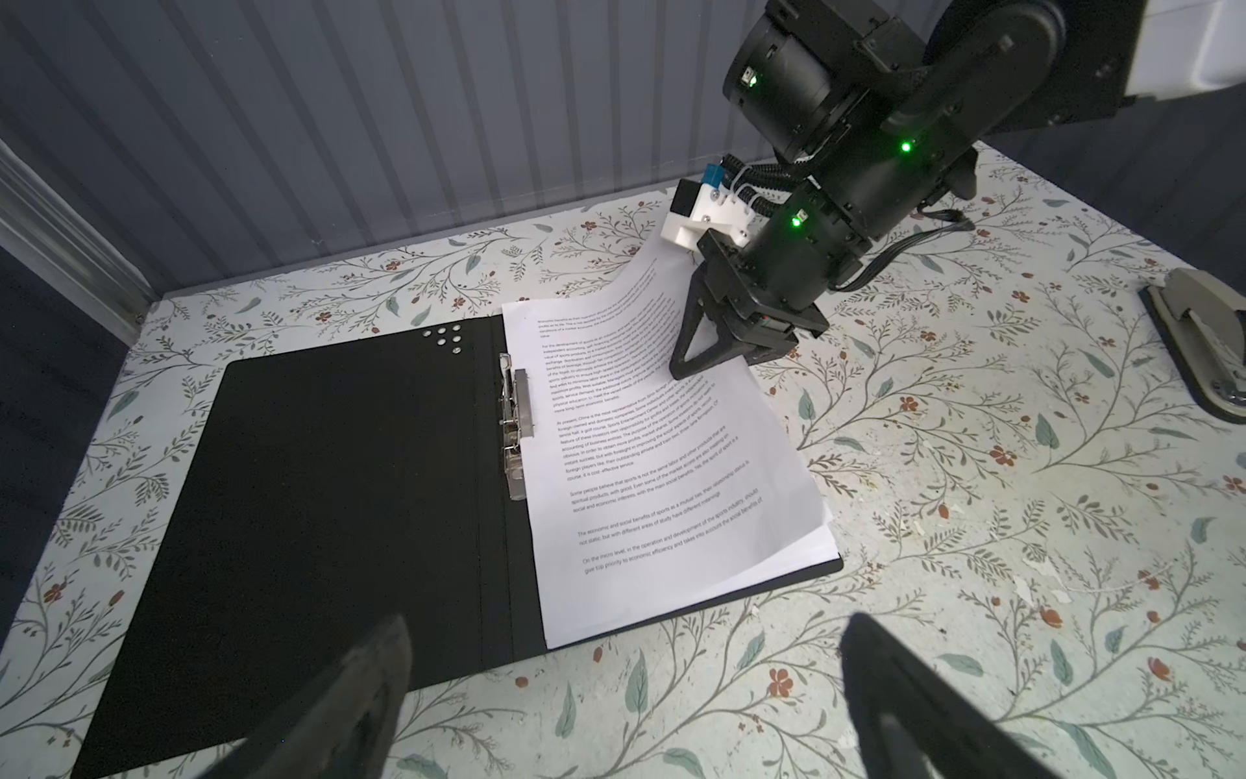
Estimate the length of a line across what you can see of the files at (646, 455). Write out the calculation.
Physical size ≈ 30.3 cm
Opposite edges: (593, 293), (696, 605)
Size in pixels = √((696 − 593)² + (605 − 293)²) = 329 px
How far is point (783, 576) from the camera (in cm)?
30.6
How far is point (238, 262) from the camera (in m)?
0.536
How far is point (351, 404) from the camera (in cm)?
39.8
